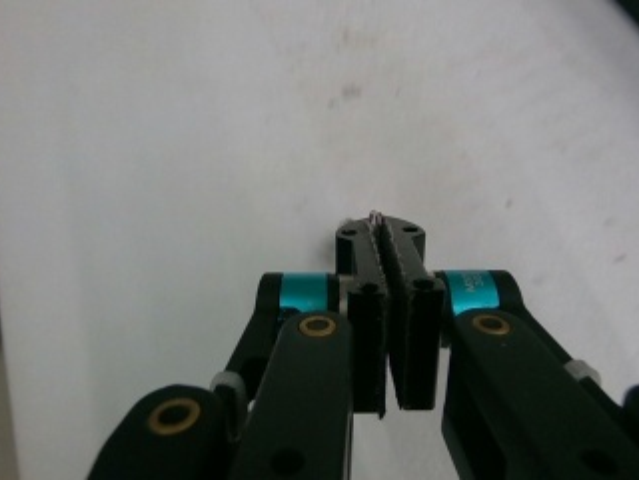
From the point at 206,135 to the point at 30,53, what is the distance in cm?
10.6

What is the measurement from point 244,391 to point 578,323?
0.133m

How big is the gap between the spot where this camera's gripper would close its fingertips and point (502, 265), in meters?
0.076

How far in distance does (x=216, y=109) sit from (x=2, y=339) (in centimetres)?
12.4

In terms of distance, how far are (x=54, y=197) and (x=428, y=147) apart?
0.522 ft

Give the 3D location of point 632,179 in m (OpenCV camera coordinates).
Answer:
(0.126, -0.025, 0.171)

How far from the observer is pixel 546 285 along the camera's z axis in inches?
6.21

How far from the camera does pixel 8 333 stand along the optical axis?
6.49 inches

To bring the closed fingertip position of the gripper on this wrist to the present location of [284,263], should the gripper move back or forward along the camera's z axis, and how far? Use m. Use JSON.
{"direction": "forward", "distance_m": 0.056}

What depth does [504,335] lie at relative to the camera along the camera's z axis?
2.58 inches

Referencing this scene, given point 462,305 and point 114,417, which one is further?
point 114,417

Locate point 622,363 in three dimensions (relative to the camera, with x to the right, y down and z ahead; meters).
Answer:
(0.105, 0.043, 0.146)

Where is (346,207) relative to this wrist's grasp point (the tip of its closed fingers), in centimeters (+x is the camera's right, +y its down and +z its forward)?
(-0.1, -2.0, 6.2)

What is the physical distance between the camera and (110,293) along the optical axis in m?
0.168

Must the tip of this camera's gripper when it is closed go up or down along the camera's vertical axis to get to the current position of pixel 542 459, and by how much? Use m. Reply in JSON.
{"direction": "down", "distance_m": 0.017}

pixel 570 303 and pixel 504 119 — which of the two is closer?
pixel 570 303

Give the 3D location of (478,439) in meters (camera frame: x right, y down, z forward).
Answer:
(0.024, 0.030, 0.065)

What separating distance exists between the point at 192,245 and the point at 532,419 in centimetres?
14.6

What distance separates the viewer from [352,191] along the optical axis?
0.580 ft

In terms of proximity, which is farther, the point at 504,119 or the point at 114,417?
the point at 504,119

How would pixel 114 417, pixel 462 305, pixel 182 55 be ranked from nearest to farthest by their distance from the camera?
pixel 462 305
pixel 114 417
pixel 182 55

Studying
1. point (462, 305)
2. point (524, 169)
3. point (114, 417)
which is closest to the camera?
point (462, 305)

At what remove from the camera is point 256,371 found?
0.074m

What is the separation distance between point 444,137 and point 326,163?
51 millimetres

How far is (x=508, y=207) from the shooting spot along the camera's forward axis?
6.69 inches

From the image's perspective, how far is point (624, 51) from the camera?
7.58 inches

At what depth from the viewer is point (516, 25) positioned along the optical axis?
0.662 ft
